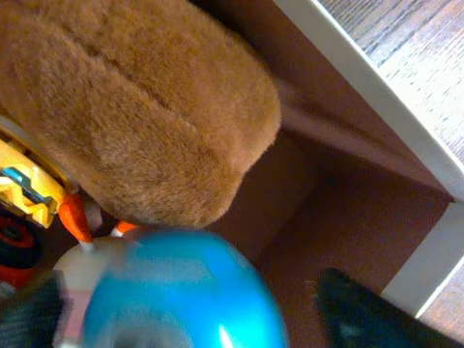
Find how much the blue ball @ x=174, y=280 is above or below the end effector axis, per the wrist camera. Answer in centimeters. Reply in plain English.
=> The TCP, moving up or down in the tool frame to center on the blue ball @ x=174, y=280, needs to go 1.2 cm up.
